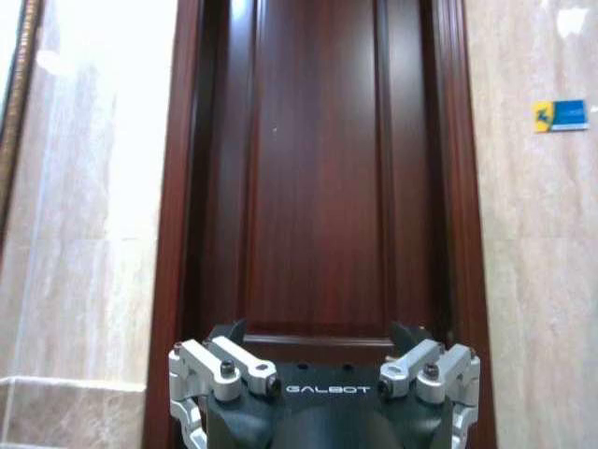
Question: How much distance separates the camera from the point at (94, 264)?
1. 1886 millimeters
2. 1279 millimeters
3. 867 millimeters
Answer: 3.

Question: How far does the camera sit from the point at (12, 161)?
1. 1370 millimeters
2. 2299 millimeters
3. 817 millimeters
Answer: 3.

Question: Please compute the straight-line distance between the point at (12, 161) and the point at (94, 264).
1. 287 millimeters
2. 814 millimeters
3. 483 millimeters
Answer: 1.

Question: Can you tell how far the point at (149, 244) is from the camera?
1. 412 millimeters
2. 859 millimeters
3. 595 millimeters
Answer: 2.

